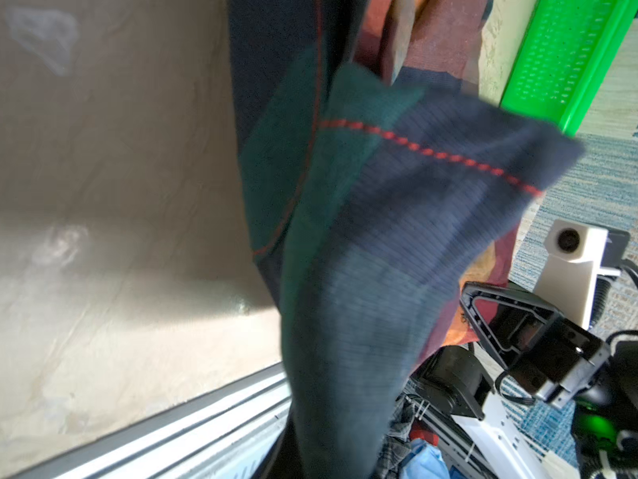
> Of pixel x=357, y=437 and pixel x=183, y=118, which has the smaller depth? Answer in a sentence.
From the camera's viewpoint, the closer of pixel x=357, y=437 and pixel x=183, y=118 is pixel x=357, y=437.
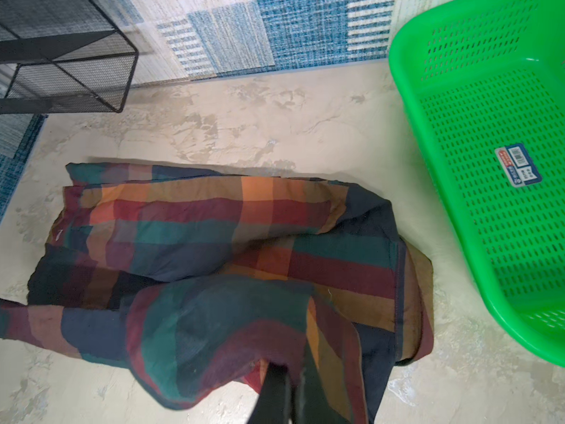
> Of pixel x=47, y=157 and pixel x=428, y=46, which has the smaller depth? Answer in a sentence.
From the camera's viewpoint, the closer of pixel x=47, y=157 and pixel x=428, y=46 is pixel x=428, y=46.
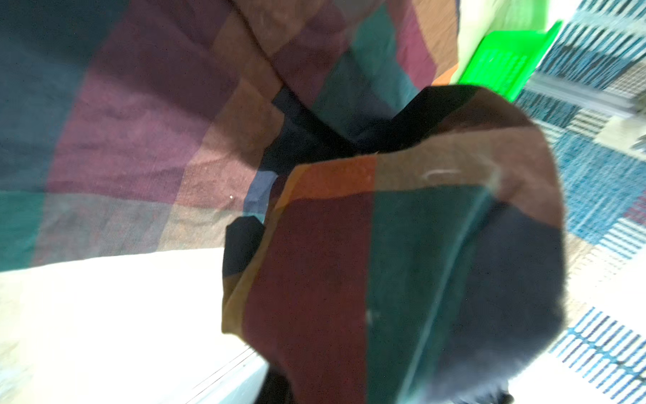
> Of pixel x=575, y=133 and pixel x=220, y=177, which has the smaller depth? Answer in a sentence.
From the camera's viewpoint, the closer of pixel x=575, y=133 and pixel x=220, y=177 is pixel x=220, y=177.
